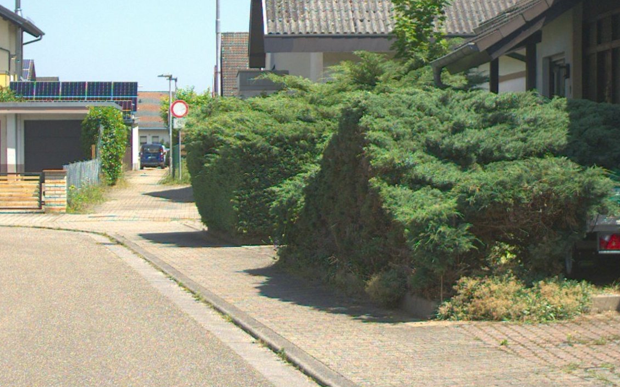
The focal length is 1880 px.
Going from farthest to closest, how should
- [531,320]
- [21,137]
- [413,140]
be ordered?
[21,137] → [413,140] → [531,320]

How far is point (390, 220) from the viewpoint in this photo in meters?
17.8

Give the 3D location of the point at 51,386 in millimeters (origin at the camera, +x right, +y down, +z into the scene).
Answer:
(-1619, 1202, 11769)

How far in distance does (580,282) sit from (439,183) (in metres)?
1.77

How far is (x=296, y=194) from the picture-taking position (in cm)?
2180

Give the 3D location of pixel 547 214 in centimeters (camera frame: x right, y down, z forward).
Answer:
(196, 17, 1570)

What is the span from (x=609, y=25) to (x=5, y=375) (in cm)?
1639

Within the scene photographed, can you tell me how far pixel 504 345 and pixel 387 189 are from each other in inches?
125

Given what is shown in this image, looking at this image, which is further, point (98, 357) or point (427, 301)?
point (427, 301)

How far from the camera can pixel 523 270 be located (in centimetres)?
1591

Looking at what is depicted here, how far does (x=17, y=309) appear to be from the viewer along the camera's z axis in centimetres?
1717

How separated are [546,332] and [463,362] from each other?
176 centimetres

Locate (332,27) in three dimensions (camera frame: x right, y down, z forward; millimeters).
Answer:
(516, -3876, 44276)

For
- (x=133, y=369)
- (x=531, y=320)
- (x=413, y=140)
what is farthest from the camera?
(x=413, y=140)

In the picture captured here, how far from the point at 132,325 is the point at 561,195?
3.73m

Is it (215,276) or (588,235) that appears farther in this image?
(215,276)

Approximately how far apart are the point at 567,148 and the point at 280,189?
355 inches

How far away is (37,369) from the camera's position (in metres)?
12.7

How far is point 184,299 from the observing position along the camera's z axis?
1880 cm

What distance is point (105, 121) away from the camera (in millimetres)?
57990

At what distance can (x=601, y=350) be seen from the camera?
535 inches

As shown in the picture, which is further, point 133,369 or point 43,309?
point 43,309

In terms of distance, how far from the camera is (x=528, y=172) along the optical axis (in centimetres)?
1772
